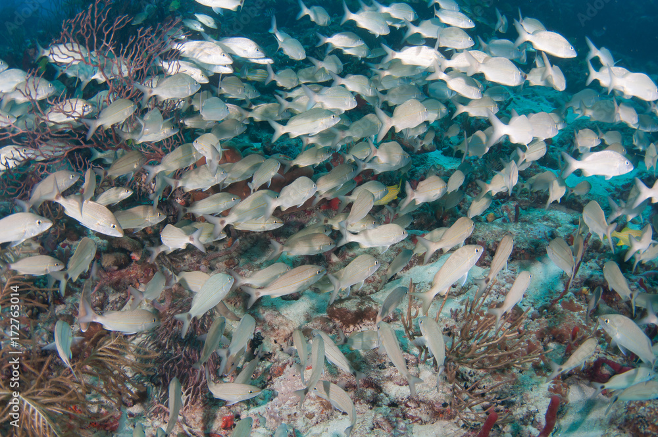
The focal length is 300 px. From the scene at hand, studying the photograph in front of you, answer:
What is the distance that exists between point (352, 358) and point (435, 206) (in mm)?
3186

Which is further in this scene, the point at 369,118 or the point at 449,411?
the point at 369,118

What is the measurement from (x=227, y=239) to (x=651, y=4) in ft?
114

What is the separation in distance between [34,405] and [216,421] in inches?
58.7

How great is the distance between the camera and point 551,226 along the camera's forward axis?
534 centimetres

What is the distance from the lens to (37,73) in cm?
923

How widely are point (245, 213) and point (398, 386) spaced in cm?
245

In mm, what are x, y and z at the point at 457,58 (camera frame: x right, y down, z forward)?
(2190, -2717, 5121)

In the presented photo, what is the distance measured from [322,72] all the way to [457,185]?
12.4 feet

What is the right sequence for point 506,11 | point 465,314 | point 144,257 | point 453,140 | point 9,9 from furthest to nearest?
point 9,9 → point 506,11 → point 453,140 → point 144,257 → point 465,314

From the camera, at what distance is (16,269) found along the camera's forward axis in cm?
306

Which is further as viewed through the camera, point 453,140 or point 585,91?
point 453,140

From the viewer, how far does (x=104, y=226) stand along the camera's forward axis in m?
3.11

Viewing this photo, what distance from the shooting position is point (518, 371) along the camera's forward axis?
316 centimetres

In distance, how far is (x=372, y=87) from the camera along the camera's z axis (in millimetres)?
5121

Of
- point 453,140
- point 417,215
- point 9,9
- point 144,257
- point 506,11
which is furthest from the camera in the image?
point 9,9

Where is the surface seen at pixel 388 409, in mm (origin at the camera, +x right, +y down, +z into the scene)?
(580, 1854, 2928)

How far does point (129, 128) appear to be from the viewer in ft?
16.1

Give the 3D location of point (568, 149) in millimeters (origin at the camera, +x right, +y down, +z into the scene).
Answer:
(6666, -1911, 8359)

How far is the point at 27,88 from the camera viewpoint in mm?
4914

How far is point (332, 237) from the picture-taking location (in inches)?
192

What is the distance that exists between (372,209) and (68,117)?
5.08 meters
